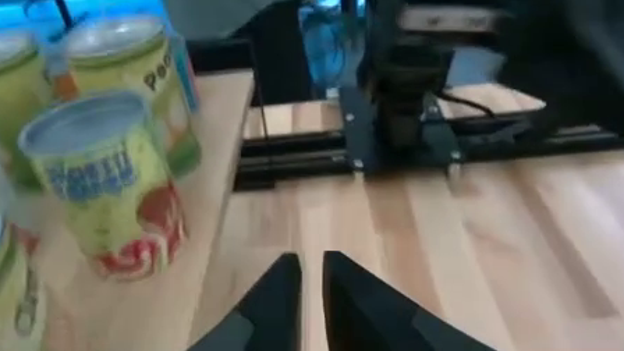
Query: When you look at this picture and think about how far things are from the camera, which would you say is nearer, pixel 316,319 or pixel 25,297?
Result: pixel 25,297
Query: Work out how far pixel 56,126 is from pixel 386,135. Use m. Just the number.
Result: 0.359
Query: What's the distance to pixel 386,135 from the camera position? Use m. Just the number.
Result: 0.486
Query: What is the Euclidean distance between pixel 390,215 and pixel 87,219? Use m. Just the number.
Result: 0.304
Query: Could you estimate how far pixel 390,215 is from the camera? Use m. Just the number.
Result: 0.433
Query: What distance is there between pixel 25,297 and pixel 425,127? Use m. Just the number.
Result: 0.434
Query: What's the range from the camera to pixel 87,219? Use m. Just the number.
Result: 0.180
